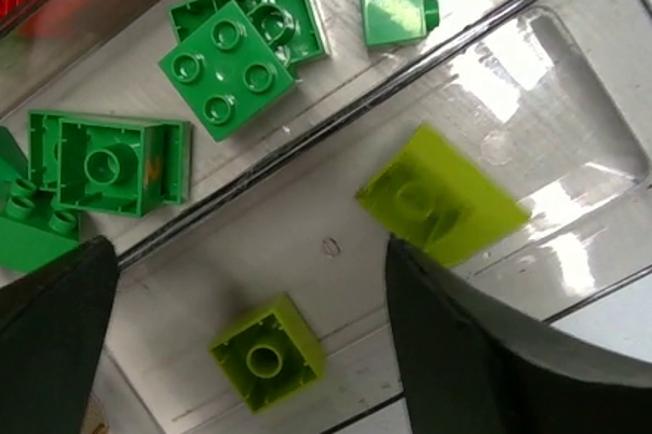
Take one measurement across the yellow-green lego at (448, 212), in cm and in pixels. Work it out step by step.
Actual size ≈ 4.6 cm
Endpoints: (392, 161), (485, 246)
Size in the image = √((485 - 392)² + (246 - 161)²) = 126 px
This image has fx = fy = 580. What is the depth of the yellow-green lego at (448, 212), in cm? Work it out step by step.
Depth = focal length · actual size / size in the image = 580 · 4.6 / 126 = 21.2 cm
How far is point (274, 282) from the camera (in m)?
0.232
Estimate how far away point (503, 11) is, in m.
0.148
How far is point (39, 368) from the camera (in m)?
0.102
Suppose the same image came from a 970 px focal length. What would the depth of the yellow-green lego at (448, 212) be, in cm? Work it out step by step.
Depth = focal length · actual size / size in the image = 970 · 4.6 / 126 = 35.4 cm
